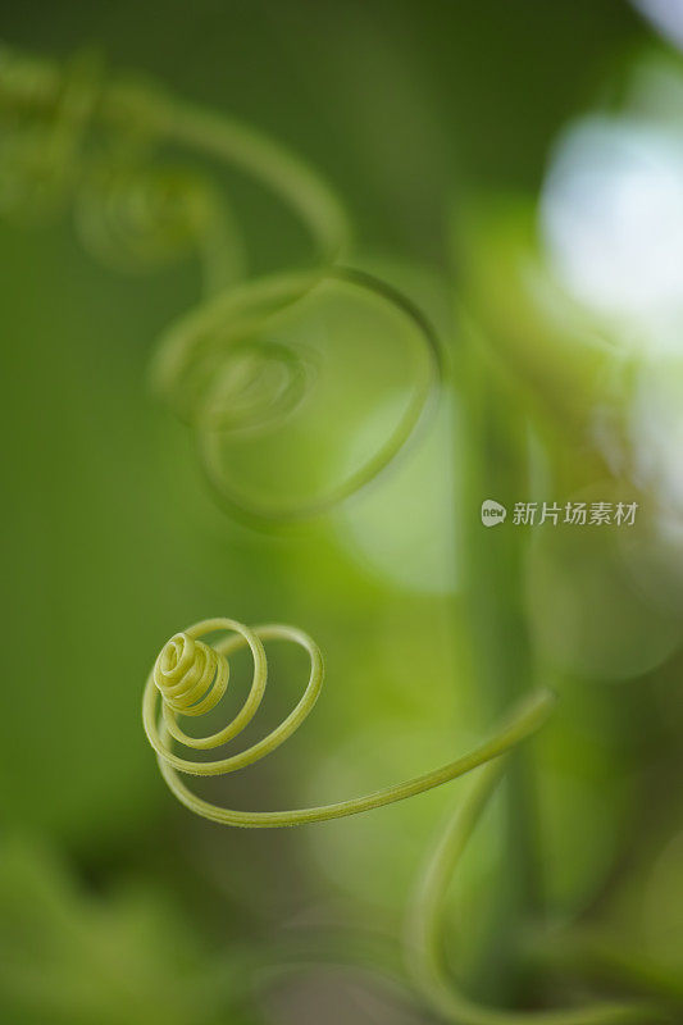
The distance from the camera to the coiled spiral at x=208, y=684 is 18 centimeters.
